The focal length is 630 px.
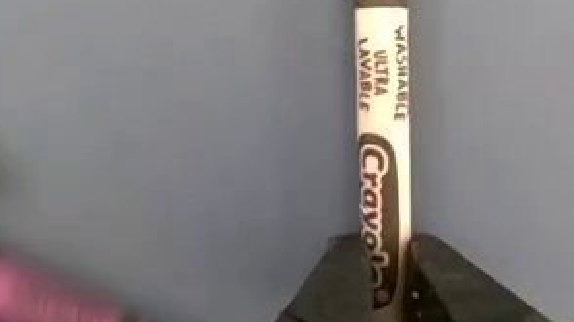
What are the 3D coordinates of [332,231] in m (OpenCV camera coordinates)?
(0.008, 0.012, 0.106)

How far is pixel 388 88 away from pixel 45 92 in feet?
0.18

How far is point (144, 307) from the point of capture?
4.19 inches

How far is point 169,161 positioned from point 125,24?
0.02m

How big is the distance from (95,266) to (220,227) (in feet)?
0.07

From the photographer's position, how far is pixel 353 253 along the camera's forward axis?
95 millimetres

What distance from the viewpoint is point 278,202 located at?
105 mm

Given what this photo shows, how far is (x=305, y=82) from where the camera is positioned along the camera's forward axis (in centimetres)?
10.3

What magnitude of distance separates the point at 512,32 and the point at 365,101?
2.9cm

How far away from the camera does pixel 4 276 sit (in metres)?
0.10

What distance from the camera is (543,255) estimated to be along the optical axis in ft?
0.35

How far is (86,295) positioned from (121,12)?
4.6cm

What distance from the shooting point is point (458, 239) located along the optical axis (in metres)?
0.11

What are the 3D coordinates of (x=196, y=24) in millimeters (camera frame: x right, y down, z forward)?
(-14, -22, 102)

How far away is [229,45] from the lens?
10.2cm

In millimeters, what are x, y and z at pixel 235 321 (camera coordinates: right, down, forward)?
(-9, 27, 107)

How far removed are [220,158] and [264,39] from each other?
20 millimetres

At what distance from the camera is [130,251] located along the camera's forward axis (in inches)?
4.14
